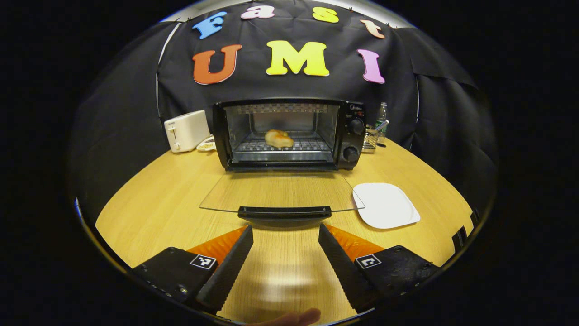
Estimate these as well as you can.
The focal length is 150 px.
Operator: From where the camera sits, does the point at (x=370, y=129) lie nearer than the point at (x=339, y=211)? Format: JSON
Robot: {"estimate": false}
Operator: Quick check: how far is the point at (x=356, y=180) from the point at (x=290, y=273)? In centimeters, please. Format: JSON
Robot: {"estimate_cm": 25.6}
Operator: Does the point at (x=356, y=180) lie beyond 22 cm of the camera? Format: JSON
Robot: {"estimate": true}
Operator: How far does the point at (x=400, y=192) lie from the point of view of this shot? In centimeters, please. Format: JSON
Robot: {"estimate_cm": 24.0}
